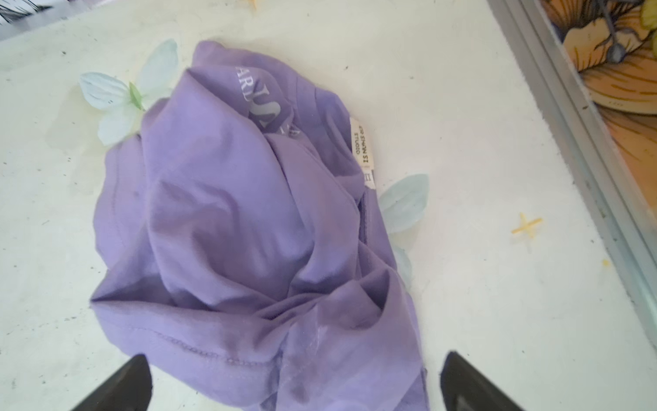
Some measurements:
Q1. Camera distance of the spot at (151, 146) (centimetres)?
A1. The depth is 17.0 centimetres.

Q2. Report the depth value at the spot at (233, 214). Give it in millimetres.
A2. Around 184 millimetres.

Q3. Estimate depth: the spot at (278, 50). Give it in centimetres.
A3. Depth: 27.0 centimetres.

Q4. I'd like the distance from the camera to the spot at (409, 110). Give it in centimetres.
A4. Its depth is about 25.7 centimetres.

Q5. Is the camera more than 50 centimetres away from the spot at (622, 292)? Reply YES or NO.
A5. NO.

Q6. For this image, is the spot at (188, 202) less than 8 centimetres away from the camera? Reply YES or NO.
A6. NO.

